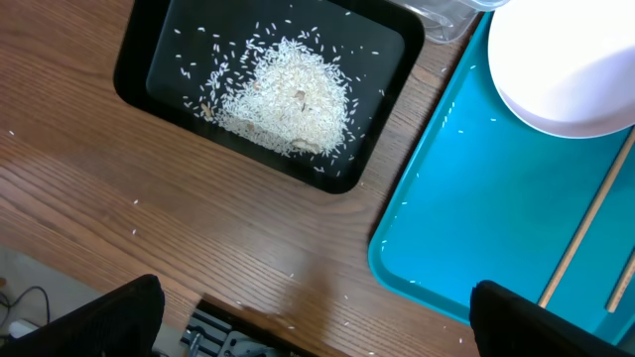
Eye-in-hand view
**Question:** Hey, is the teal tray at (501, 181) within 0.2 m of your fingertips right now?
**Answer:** no

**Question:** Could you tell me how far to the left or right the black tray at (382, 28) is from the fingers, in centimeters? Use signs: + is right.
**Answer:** +6.5

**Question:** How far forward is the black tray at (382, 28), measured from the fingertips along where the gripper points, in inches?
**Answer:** 11.4

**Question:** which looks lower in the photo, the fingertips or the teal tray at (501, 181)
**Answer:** the fingertips

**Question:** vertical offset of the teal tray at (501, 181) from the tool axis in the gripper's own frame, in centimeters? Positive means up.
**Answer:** -8.3

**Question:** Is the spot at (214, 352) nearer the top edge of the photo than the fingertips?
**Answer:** no

